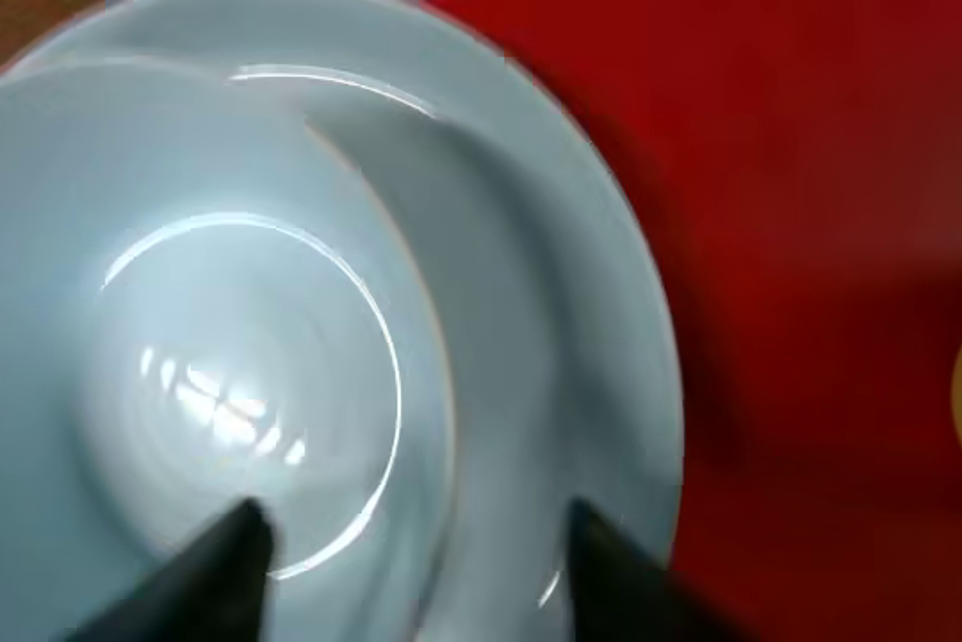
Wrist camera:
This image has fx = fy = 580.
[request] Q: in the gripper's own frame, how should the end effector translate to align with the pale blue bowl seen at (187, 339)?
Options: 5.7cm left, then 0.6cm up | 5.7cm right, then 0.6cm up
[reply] 5.7cm left, then 0.6cm up
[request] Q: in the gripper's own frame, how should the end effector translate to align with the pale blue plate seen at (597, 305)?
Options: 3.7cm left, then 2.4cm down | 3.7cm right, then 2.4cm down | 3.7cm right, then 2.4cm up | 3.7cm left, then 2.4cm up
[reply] 3.7cm right, then 2.4cm up
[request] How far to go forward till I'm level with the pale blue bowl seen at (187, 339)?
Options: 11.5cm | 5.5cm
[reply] 5.5cm
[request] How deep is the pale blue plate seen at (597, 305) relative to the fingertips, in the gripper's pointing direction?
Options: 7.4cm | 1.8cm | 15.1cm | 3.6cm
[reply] 3.6cm
